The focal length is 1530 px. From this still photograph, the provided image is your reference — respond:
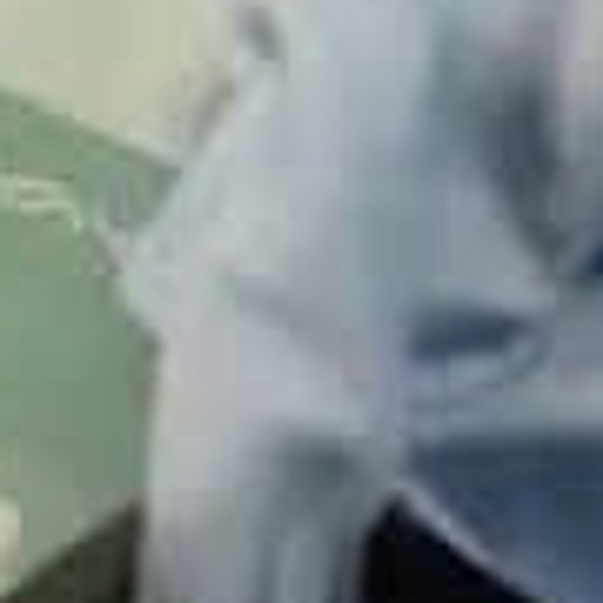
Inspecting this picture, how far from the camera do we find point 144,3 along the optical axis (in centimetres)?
33.1

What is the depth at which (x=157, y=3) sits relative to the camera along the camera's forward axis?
328 millimetres

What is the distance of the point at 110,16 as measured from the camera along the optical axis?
338mm

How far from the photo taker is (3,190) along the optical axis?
36.1 cm

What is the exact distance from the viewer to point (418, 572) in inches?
6.74

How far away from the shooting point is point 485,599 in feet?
0.53

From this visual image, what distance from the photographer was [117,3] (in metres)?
0.34
